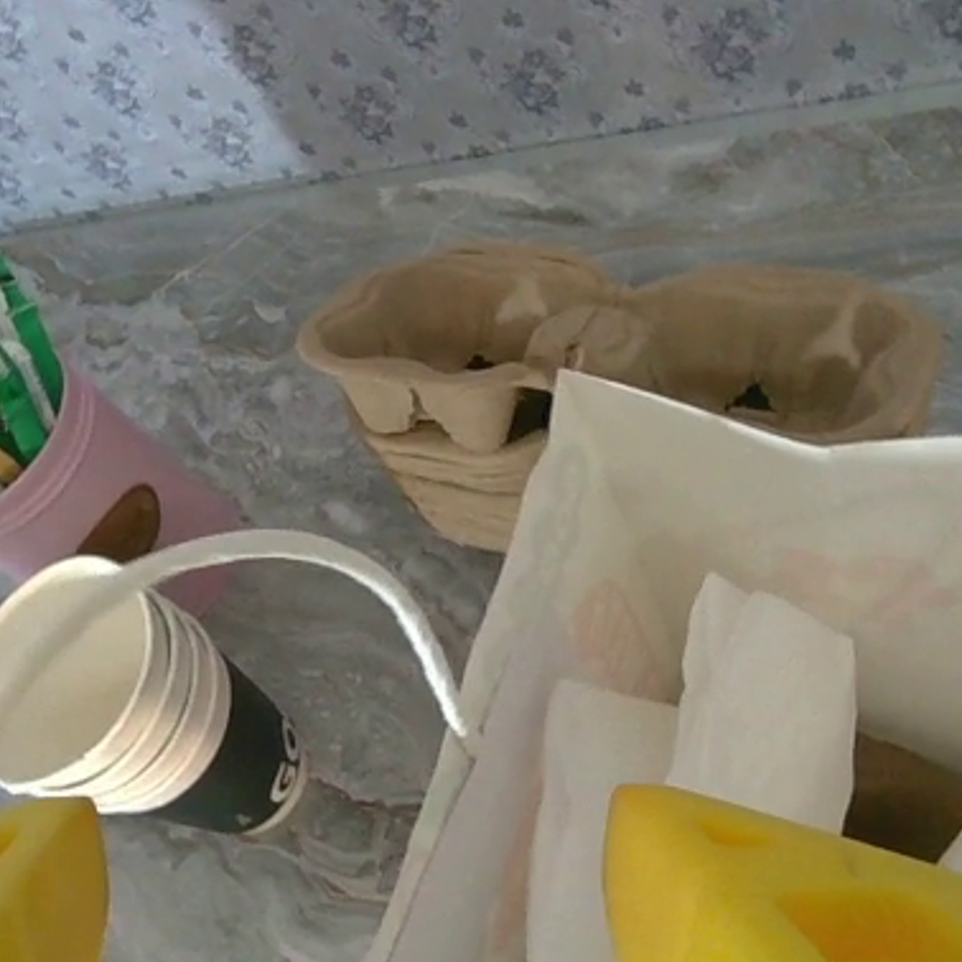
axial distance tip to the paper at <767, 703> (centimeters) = 8
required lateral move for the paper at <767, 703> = right
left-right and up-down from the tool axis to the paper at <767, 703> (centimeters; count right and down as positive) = (8, 5)
